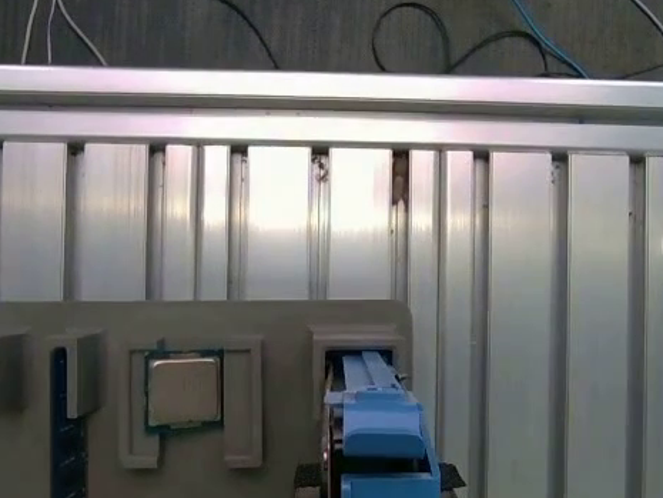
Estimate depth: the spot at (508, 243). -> 11 inches
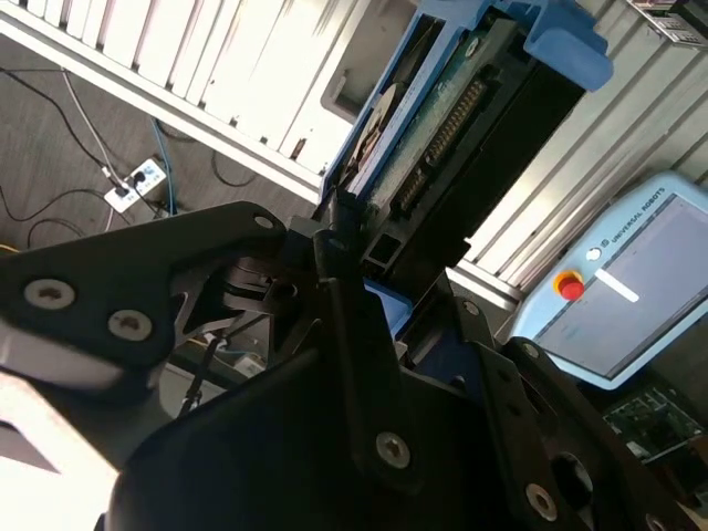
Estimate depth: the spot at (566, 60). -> 4 inches
